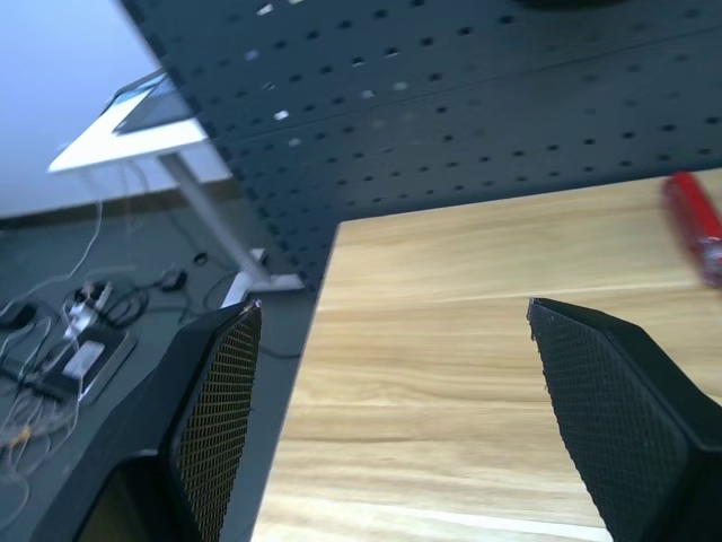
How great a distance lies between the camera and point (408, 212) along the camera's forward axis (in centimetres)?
43.6

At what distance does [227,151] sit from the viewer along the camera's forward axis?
425 mm

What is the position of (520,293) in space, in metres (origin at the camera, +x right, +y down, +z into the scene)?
(0.116, 0.014, 0.324)

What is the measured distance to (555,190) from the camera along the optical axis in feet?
1.29

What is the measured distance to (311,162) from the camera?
418mm

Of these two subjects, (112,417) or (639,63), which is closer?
(112,417)

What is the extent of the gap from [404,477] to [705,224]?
9.98 inches

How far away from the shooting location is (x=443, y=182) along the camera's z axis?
406 mm

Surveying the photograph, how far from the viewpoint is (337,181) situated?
431 mm

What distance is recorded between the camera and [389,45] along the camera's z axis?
1.036 ft

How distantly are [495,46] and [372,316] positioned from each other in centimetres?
21.6

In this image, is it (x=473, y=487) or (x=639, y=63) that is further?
(x=639, y=63)

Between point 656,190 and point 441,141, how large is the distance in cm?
17.4

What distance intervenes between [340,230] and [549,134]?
0.685ft

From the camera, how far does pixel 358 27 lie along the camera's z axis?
0.31 meters

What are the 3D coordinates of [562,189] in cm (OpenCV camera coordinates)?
(17.5, -7.3, 38.5)

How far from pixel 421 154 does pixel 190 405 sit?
354 millimetres

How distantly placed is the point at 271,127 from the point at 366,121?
87mm

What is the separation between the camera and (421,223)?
0.42 m

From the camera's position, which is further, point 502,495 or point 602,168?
point 602,168

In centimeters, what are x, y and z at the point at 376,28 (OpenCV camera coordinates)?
(1.1, -17.1, 30.7)

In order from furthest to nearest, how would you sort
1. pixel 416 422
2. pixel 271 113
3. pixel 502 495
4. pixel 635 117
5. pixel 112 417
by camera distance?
pixel 271 113 → pixel 635 117 → pixel 416 422 → pixel 502 495 → pixel 112 417

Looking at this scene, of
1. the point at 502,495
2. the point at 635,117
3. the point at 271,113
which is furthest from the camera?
the point at 271,113
